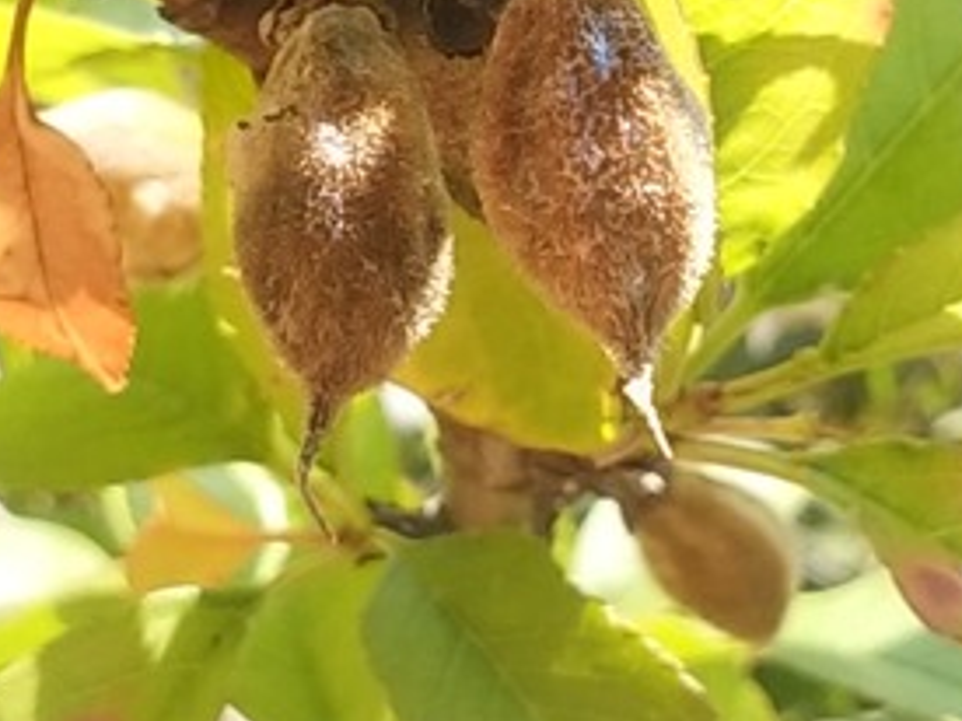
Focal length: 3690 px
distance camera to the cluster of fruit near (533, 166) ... 152 mm
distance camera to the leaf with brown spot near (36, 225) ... 175 mm
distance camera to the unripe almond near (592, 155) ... 149 mm
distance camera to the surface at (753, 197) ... 187 mm
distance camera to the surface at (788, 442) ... 198 mm
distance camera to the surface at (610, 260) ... 151 mm
